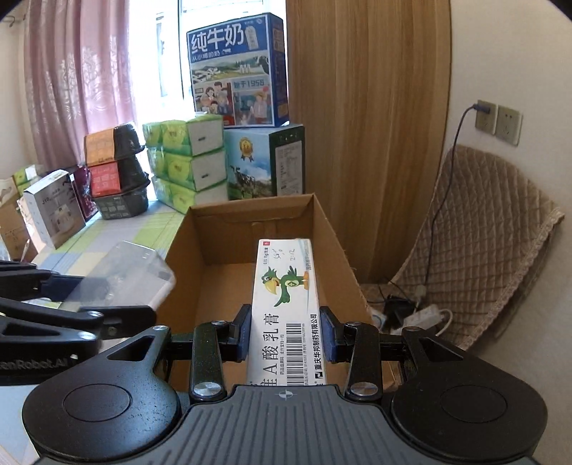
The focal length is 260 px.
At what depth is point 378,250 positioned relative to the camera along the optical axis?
0.930 metres

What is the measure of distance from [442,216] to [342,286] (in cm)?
54.5

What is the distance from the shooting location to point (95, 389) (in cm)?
4.6

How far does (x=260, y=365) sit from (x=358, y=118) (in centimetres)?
72.1

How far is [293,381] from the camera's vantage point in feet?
0.342

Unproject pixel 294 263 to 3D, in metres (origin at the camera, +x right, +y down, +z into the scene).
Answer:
(0.006, 0.010, 0.160)

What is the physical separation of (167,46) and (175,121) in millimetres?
1327

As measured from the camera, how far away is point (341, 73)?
58.8 centimetres

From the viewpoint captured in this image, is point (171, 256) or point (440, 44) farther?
point (440, 44)

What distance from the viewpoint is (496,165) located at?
45.6cm

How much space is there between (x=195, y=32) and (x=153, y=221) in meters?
0.500

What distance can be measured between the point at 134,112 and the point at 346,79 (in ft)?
4.157

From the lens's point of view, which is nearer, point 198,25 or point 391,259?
point 391,259

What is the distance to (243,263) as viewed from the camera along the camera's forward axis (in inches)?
19.41

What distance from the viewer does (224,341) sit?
93mm

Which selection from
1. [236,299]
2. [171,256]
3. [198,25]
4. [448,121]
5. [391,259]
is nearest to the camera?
[171,256]

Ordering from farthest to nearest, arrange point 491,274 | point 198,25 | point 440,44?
point 198,25 → point 440,44 → point 491,274

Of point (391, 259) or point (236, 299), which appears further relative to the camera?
point (391, 259)

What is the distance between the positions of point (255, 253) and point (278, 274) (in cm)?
33.5

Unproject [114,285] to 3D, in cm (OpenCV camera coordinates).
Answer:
(-11.0, 2.5, 14.8)

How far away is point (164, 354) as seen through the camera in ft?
0.250

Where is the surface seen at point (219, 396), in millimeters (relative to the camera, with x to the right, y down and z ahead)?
(-15, 35, 56)

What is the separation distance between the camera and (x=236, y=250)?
475 millimetres
